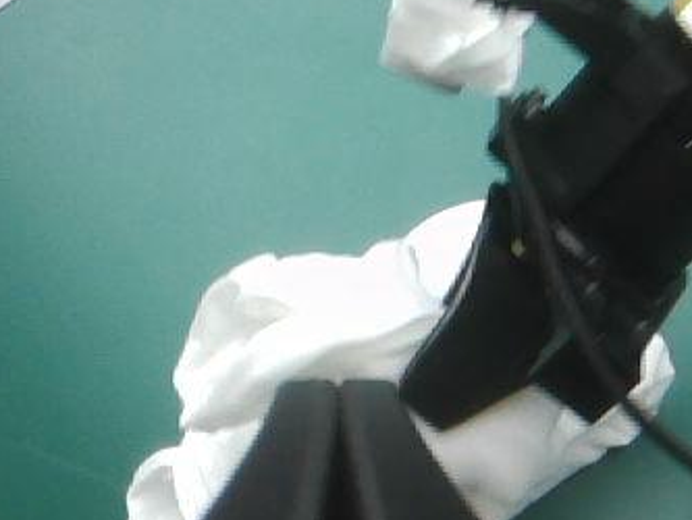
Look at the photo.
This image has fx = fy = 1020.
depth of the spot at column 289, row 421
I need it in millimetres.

Close to 105 mm.

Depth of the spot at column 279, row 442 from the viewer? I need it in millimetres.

It's 100 mm away.

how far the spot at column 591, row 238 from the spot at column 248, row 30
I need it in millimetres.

~330 mm

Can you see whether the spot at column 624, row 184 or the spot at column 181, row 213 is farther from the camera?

The spot at column 181, row 213 sits farther back.

